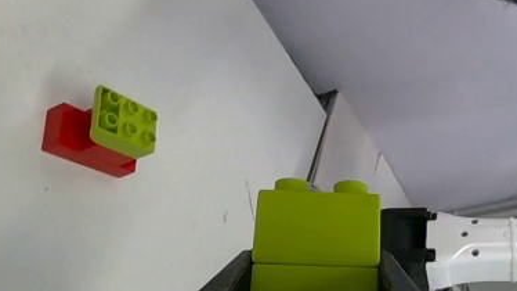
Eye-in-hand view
greater camera distance (the lego at pixel x=306, y=227, the small red plastic brick at pixel x=67, y=129): The small red plastic brick.
max dimension of the lego at pixel x=306, y=227: 3.0 cm.
grip width for the lego at pixel x=306, y=227: 1.8 cm.
